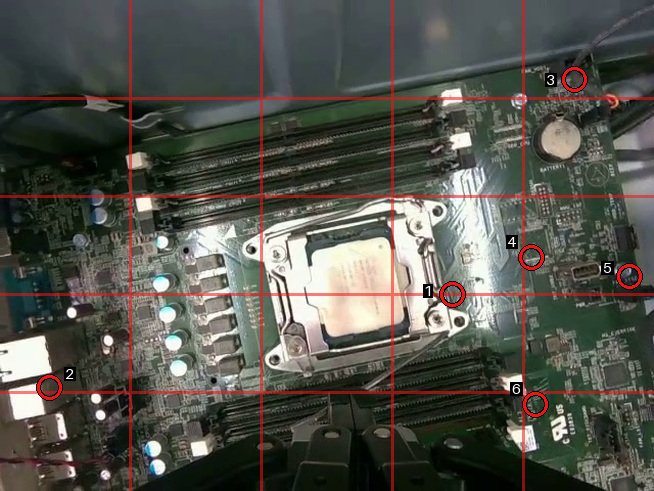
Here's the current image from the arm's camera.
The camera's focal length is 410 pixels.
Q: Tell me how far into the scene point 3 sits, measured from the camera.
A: 191 mm
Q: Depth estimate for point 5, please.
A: 204 mm
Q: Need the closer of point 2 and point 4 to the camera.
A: Point 2
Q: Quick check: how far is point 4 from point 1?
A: 45 mm
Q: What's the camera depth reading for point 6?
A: 204 mm
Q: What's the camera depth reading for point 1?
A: 203 mm
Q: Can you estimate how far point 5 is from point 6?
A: 81 mm
